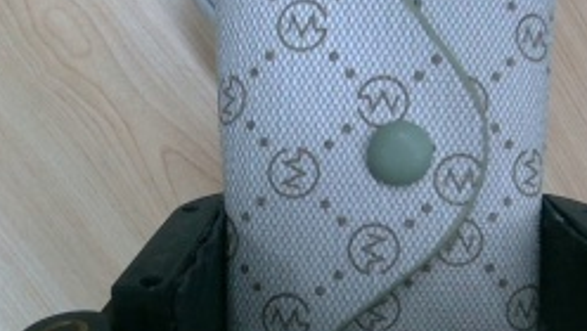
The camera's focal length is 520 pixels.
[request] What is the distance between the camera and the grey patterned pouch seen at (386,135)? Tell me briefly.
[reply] Roughly 7.5 cm.
